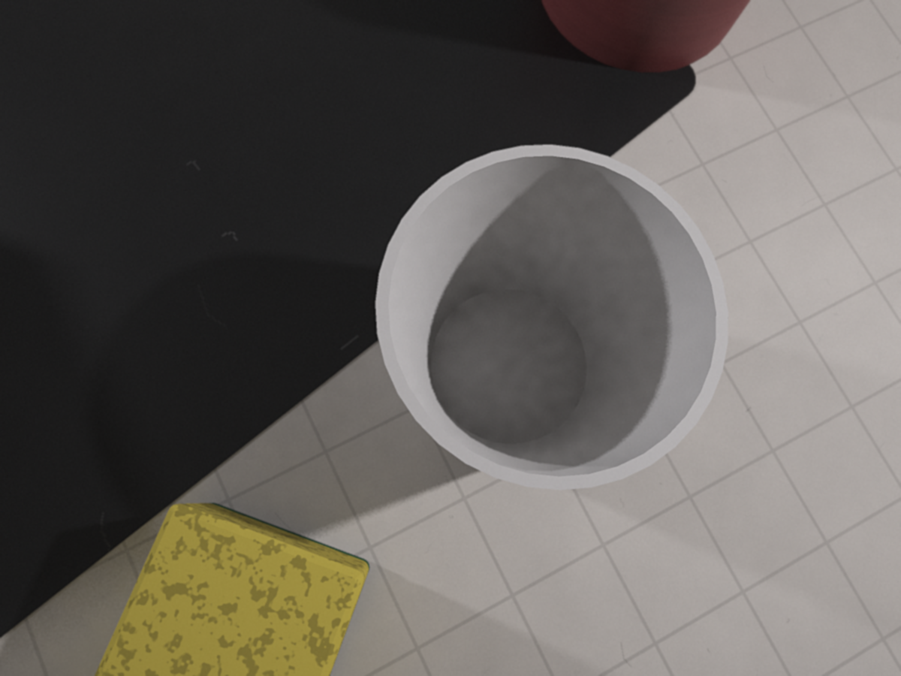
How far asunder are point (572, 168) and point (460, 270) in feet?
0.17

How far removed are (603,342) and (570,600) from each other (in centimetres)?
8.5

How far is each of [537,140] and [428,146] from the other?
41 mm

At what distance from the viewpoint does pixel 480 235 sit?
0.20 metres

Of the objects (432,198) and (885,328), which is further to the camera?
(885,328)

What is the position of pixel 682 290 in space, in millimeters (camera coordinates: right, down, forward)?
(61, -12, 183)

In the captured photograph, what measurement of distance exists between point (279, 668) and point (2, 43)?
0.792 ft

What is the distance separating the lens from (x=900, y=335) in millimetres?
255

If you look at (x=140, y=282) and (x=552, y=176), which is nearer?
(x=552, y=176)

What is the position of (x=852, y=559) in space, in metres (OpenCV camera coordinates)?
(0.136, 0.075, 0.236)

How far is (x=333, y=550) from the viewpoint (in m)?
0.21

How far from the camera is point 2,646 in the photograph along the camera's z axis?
214 millimetres

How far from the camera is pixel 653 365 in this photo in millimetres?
195

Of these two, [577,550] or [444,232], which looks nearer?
[444,232]

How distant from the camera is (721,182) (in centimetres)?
26.4

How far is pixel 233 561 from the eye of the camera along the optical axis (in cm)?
18.7

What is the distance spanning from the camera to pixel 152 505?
0.739ft

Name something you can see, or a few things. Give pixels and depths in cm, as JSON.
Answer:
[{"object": "cup", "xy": [552, 317], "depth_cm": 24.4}]
